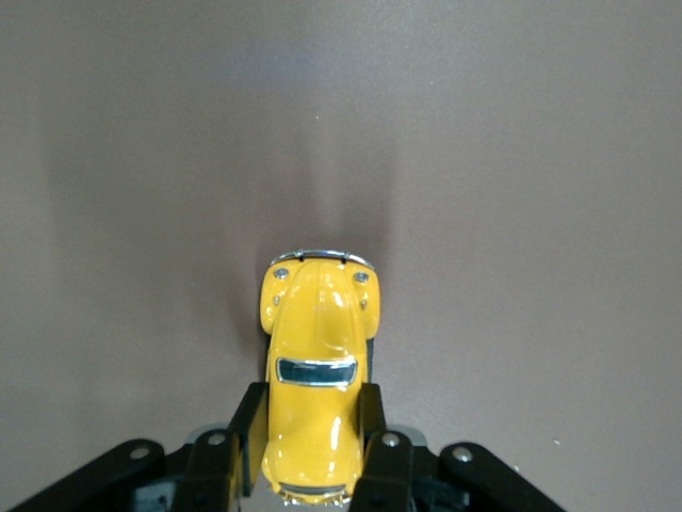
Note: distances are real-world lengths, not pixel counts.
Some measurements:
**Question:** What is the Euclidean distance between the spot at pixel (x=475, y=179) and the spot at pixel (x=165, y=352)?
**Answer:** 147 mm

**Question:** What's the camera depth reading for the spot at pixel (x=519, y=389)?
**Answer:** 185 mm

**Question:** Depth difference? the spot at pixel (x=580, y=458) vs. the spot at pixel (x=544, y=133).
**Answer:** 26 mm

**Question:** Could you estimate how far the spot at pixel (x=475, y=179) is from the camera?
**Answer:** 169 mm

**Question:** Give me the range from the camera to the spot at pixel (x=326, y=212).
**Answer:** 166 mm

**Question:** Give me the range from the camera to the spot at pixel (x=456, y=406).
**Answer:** 184 mm

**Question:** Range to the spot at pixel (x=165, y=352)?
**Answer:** 170 mm

